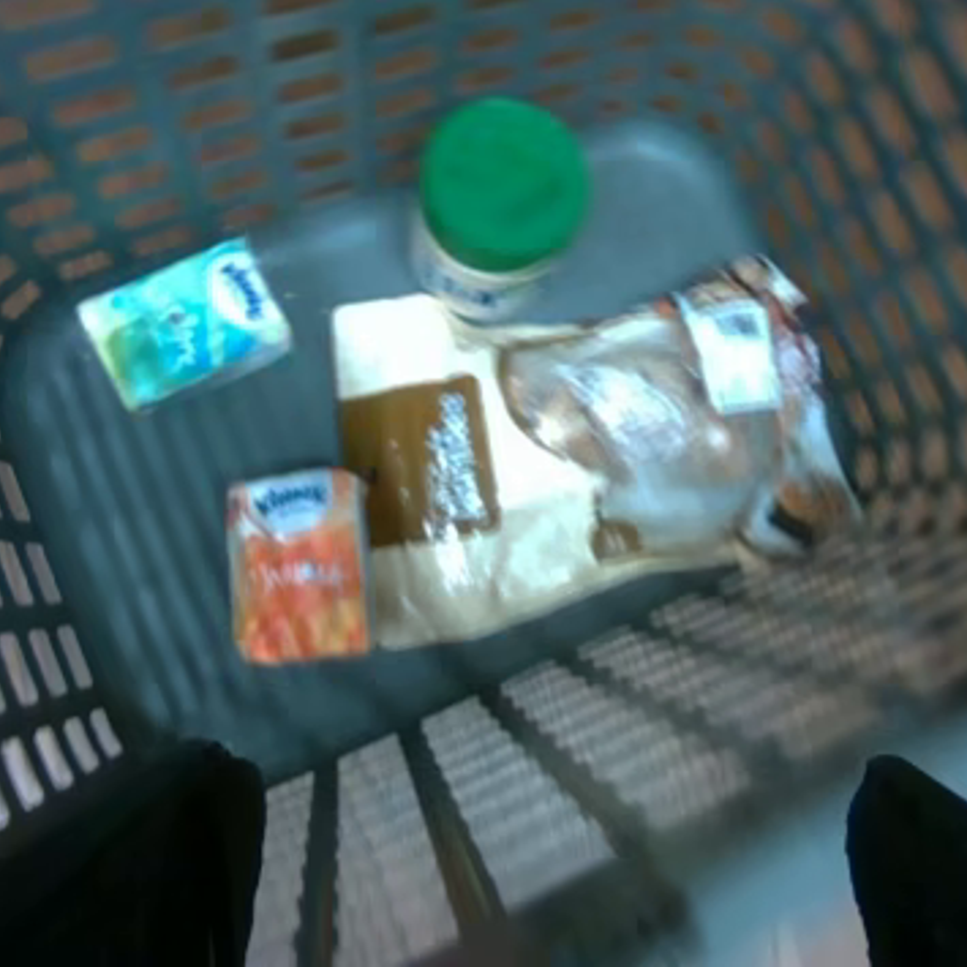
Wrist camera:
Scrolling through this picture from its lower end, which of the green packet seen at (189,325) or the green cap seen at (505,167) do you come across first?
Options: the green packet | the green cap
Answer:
the green packet
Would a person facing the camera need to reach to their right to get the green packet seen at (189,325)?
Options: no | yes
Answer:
yes
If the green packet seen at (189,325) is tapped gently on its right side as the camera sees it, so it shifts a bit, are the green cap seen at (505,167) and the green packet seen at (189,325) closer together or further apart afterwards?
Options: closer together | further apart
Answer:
further apart
